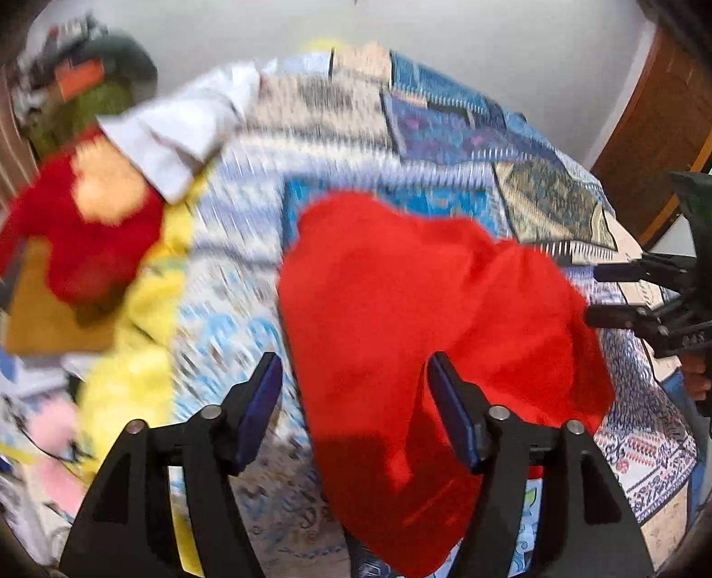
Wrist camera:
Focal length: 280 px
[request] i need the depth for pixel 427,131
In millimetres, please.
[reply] 451 millimetres
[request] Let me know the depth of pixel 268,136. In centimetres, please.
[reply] 32.6 centimetres
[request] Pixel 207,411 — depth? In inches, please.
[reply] 2.8 inches
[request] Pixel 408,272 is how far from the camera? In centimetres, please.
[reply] 15.2 centimetres
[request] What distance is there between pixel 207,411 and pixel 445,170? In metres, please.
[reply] 0.351 metres
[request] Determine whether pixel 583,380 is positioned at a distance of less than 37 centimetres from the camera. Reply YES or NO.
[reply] YES
